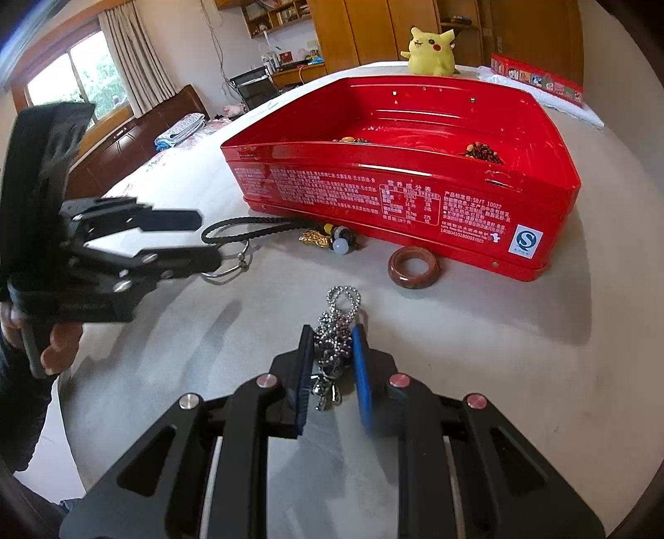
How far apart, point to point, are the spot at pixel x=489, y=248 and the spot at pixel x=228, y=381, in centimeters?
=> 15.7 centimeters
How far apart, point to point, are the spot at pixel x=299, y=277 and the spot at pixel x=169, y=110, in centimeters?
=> 274.3 centimeters
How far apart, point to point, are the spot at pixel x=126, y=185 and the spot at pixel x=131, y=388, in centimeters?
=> 217.9 centimeters
